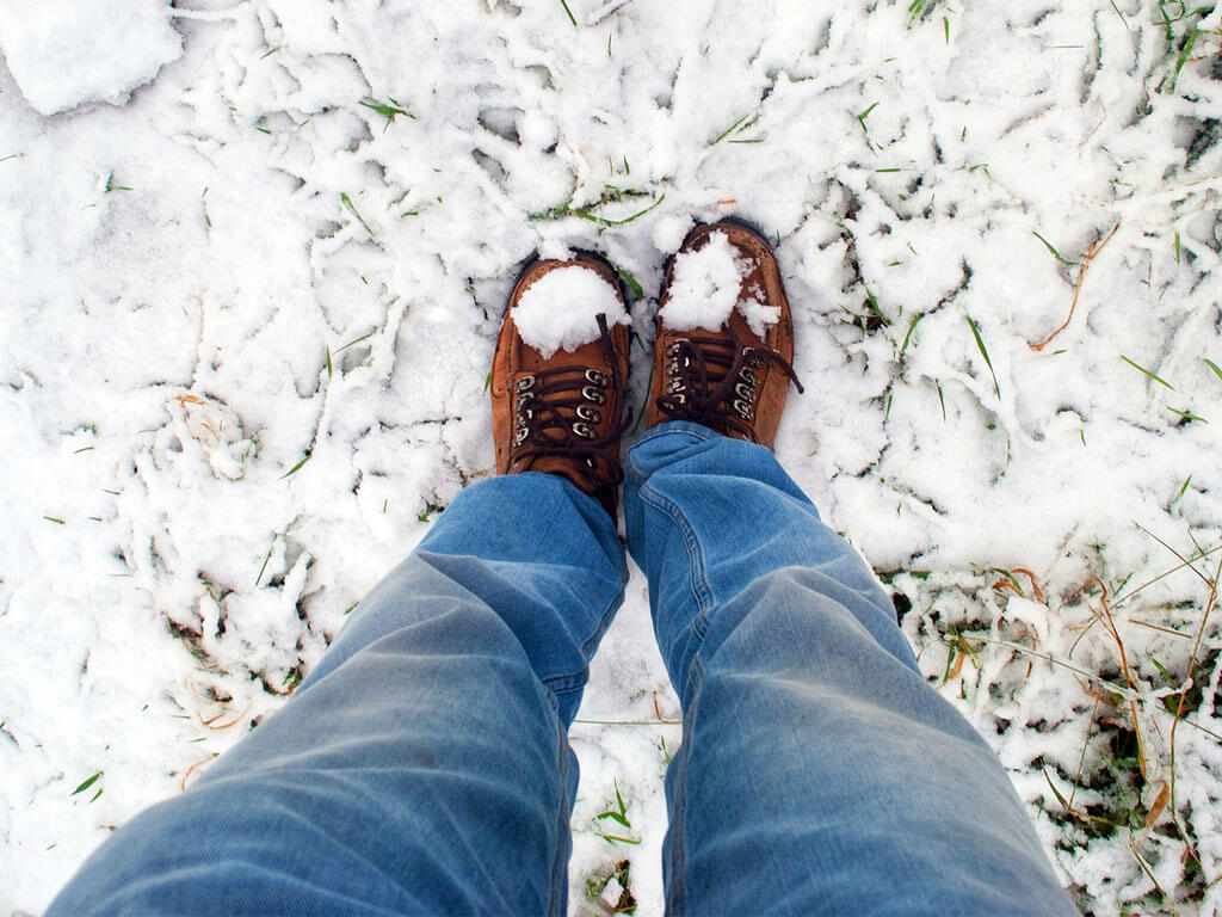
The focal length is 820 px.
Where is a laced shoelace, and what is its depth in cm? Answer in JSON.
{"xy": [571, 414], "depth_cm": 71.1}
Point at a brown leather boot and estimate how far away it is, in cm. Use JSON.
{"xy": [562, 397], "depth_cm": 71.6}
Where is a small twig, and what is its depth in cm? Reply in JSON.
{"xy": [1078, 289], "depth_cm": 67.7}
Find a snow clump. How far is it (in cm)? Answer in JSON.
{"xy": [566, 309], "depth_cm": 70.0}
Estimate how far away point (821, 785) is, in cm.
39.5
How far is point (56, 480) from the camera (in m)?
0.736
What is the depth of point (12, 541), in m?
0.745
